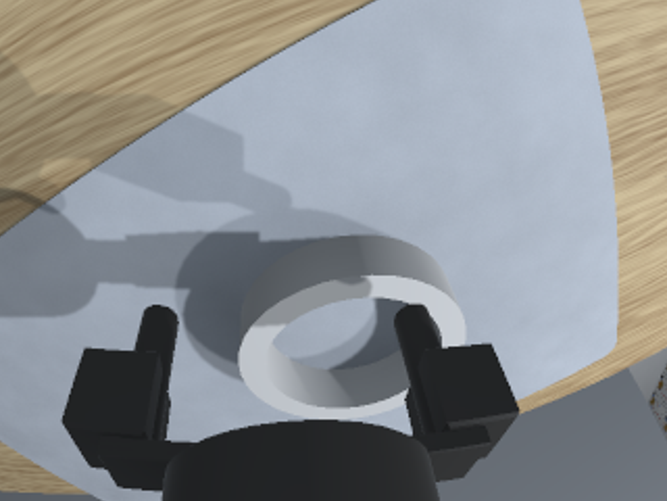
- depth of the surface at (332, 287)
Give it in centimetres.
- 16.5 centimetres
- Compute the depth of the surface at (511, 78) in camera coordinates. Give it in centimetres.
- 14.9 centimetres
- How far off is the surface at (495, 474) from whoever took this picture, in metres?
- 0.587 metres
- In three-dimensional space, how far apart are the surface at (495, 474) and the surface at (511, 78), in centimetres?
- 60.5 centimetres
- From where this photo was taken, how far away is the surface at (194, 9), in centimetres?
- 12.2 centimetres
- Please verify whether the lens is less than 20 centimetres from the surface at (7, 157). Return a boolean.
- true
